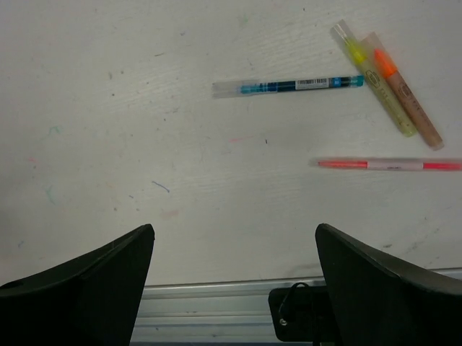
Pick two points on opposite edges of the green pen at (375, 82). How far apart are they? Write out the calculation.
Physical size: about 12.1 cm
Opposite edges: (336, 24), (412, 135)
Apparent size = sqrt((412 - 336)^2 + (135 - 24)^2) = 135 px
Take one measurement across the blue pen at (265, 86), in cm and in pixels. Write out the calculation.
Physical size: about 14.3 cm
Opposite edges: (212, 90), (363, 79)
Apparent size = sqrt((363 - 212)^2 + (90 - 79)^2) = 151 px
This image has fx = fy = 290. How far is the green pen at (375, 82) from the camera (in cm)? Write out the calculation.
Distance = focal length * physical size / apparent size = 290 * 12.1 / 135 = 26.0 cm
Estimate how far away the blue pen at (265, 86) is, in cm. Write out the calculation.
Distance = focal length * physical size / apparent size = 290 * 14.3 / 151 = 27.5 cm
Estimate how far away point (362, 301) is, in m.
0.095
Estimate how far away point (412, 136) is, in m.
0.260
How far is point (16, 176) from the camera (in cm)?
37.8
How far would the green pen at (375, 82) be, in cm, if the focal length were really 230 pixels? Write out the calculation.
Distance = focal length * physical size / apparent size = 230 * 12.1 / 135 = 20.6 cm
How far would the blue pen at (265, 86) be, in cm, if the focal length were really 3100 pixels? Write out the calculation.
Distance = focal length * physical size / apparent size = 3100 * 14.3 / 151 = 293.6 cm
